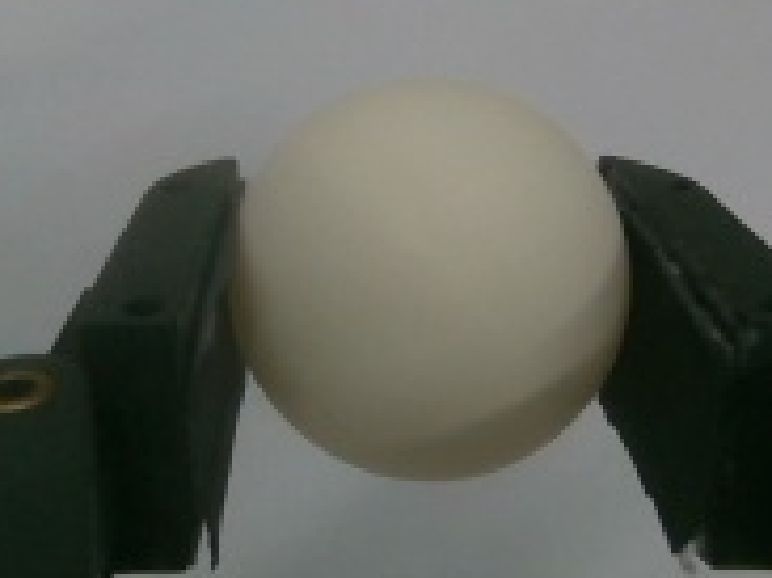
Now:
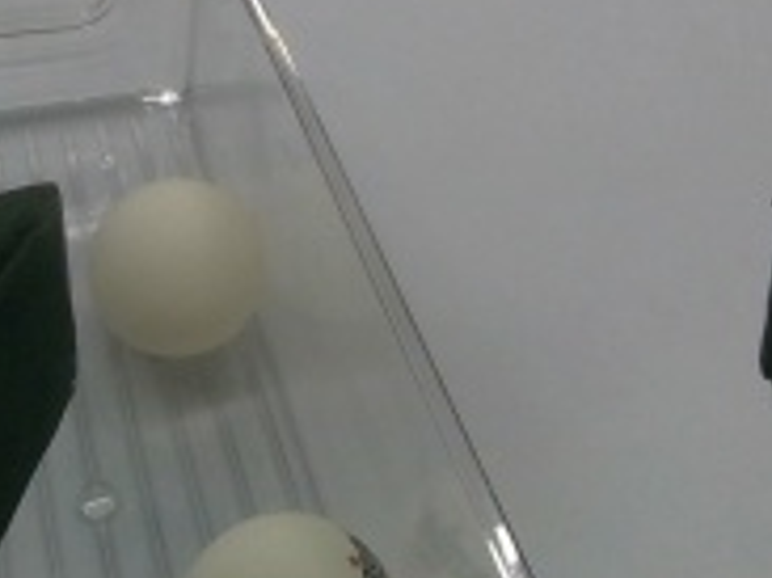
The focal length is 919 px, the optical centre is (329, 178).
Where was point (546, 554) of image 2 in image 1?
out of view
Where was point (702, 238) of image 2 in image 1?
hidden
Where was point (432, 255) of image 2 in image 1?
hidden
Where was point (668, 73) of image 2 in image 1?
[486, 48]
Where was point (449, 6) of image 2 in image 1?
out of view
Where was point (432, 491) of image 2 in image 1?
out of view
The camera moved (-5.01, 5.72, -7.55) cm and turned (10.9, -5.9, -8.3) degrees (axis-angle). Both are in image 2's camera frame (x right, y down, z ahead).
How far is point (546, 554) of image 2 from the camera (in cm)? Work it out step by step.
Same point in image 1: out of view, so can't triangulate
Depth ≈ 20.0 cm
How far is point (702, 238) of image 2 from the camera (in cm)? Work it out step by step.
Same point in image 1: hidden, so can't triangulate
Depth ≈ 27.2 cm
